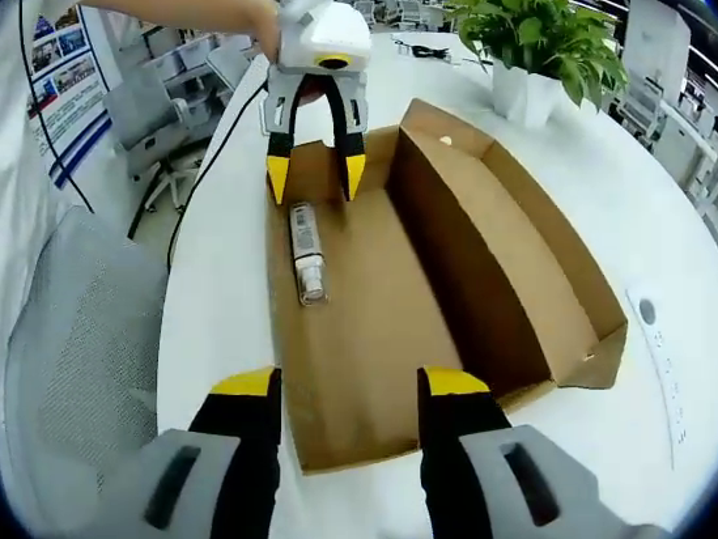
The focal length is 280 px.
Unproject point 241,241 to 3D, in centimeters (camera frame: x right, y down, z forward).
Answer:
(-14.8, -3.4, 32.4)

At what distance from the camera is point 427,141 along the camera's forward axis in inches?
11.08

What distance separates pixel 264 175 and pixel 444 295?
31.7cm

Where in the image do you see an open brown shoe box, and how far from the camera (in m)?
[492, 280], 0.184 m

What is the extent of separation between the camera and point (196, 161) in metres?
1.72

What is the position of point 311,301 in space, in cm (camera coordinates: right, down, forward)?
(-4.5, 3.1, 26.1)

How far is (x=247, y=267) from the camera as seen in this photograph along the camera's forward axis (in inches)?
11.84

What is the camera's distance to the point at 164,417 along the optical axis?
20.3 centimetres

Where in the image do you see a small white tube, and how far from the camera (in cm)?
(305, 251), 26.5 cm

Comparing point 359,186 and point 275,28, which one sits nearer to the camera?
point 275,28

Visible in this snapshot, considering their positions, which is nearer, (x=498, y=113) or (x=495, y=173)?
(x=495, y=173)

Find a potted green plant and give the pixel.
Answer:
[534, 32]

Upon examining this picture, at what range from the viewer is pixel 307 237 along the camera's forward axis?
0.900ft

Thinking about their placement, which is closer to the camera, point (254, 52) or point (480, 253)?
point (480, 253)

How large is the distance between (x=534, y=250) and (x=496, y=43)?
41.4cm

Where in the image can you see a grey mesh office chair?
[73,332]

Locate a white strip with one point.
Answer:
(663, 346)

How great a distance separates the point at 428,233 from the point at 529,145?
33.2 cm

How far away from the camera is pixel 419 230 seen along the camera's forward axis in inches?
11.58

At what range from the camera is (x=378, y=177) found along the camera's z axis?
0.33 meters

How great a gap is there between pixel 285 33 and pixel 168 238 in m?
1.65

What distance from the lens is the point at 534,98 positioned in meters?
0.37
